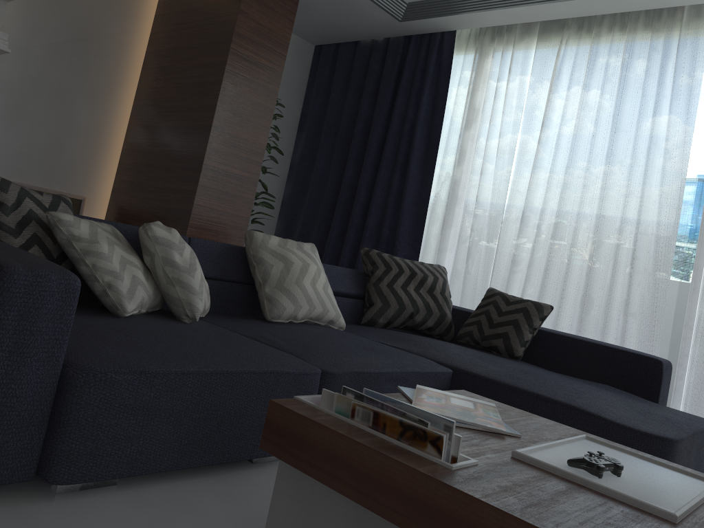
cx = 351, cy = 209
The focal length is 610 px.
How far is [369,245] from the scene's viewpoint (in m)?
4.86

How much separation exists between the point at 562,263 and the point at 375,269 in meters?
1.31

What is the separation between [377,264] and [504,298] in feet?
2.42

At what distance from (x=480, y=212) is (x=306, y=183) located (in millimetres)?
1793

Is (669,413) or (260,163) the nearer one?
(669,413)

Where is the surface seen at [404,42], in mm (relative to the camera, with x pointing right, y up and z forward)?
(440, 1401, 5077)

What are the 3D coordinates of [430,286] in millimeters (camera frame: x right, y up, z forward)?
(455, -443, 3513)

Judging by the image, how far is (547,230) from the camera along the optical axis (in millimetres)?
4062

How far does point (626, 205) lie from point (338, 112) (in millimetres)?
2609

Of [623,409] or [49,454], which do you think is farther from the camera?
[623,409]

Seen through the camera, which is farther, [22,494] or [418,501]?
[22,494]

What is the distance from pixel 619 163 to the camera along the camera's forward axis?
382 cm

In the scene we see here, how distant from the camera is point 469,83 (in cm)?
461

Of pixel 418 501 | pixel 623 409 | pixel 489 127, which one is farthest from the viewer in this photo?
pixel 489 127

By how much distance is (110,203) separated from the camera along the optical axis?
14.4 feet

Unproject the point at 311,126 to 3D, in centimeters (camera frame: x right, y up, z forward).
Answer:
(-37, 76, 554)

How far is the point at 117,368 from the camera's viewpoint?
1428 millimetres

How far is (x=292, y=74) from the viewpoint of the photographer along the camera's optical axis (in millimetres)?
5579

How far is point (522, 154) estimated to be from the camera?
13.9ft

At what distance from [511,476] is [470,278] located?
10.7ft

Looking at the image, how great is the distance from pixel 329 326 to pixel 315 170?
2.68 meters

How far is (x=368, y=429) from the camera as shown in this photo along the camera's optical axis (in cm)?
117

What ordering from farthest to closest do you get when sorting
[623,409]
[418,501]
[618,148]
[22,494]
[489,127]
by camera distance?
1. [489,127]
2. [618,148]
3. [623,409]
4. [22,494]
5. [418,501]
